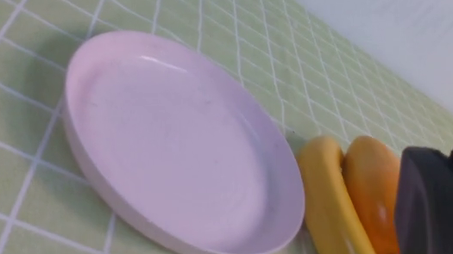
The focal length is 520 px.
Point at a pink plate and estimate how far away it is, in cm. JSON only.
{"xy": [174, 141], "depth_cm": 35.4}
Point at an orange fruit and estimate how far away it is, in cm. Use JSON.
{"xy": [370, 193], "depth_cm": 37.4}
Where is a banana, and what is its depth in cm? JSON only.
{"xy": [330, 207], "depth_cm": 35.6}
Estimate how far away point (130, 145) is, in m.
0.323
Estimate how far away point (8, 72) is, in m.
0.305
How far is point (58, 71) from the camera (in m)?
0.333
